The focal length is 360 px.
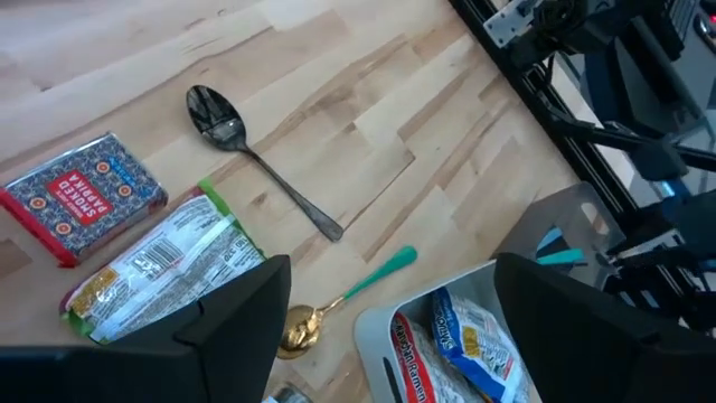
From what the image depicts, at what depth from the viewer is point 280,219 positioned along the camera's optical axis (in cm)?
36.5

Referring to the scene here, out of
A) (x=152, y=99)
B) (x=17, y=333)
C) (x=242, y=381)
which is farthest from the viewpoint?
(x=152, y=99)

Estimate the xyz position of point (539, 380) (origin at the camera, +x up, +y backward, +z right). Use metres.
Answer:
(-0.042, -0.086, 0.043)

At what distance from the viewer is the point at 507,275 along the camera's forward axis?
3.92 inches

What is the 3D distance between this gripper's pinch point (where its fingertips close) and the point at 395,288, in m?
0.310

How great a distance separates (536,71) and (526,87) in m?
0.045

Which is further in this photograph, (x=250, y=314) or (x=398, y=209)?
(x=398, y=209)

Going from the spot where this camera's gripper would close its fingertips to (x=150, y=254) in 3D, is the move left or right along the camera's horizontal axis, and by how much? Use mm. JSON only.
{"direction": "left", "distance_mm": 168}

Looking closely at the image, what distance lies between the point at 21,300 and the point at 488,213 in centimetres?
49.8

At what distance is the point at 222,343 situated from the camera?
0.215 feet

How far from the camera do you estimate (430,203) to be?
466 mm

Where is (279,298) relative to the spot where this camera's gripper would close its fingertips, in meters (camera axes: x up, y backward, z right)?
(-0.005, 0.015, -0.031)

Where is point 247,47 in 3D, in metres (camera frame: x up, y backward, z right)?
(0.174, -0.398, -0.125)

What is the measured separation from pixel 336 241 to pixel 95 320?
21.5cm

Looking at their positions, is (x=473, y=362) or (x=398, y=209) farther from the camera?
(x=398, y=209)

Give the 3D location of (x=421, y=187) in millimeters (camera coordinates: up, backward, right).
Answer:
(22, -466, 77)

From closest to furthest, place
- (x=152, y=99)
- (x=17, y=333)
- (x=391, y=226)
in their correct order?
(x=17, y=333)
(x=152, y=99)
(x=391, y=226)

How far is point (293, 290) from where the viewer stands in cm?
35.4

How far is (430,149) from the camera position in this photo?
1.610ft

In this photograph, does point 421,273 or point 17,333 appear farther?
point 421,273

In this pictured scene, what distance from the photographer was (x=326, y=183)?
0.402 meters

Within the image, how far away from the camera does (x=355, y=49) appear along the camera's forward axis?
0.473 m

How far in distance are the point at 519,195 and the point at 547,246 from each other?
90 mm

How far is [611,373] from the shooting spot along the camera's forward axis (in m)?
0.064

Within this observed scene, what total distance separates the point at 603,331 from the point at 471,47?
2.033ft

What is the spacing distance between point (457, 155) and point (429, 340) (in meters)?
0.265

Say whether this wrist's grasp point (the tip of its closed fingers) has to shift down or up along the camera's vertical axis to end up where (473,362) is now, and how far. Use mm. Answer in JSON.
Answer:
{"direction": "down", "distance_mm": 118}
